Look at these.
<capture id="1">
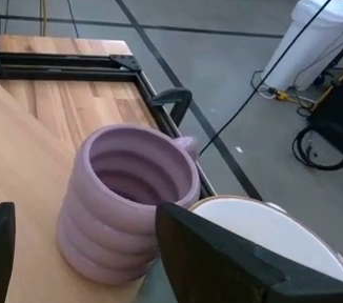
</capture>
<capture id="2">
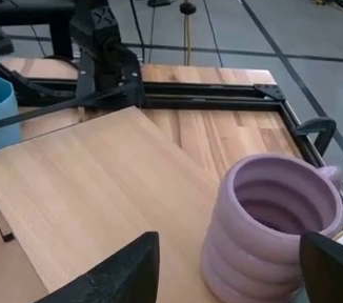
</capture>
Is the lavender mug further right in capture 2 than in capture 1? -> Yes.
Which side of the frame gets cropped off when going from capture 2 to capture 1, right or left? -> Left.
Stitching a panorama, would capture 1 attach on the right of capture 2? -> Yes.
